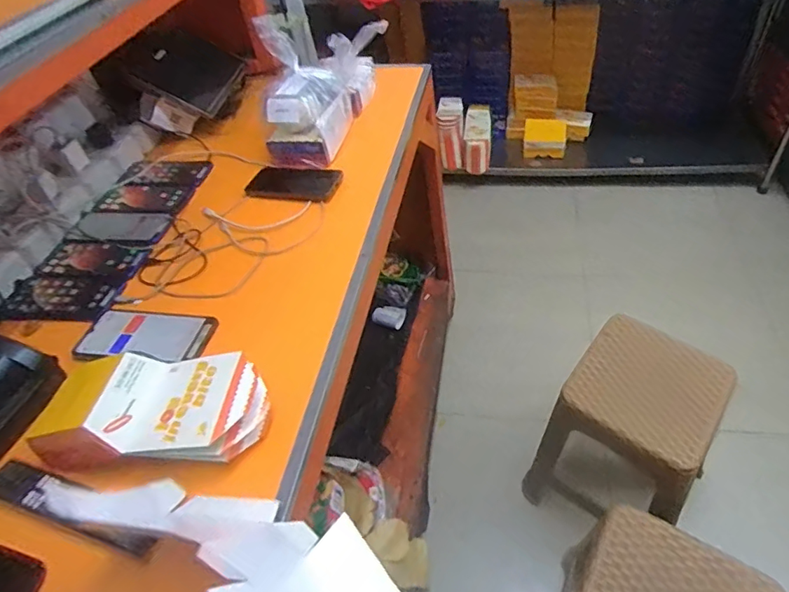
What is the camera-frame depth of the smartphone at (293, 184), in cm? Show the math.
Edge pixels: (248, 183), (338, 187)
Real size across the line of sight ≈ 17.1 cm
Size in the image = √((338 - 248)² + (187 - 183)²) = 90 px
Focal length ≈ 510 px
Distance = focal length × real size / size in the image = 510 × 17.1 / 90 = 96.9 cm
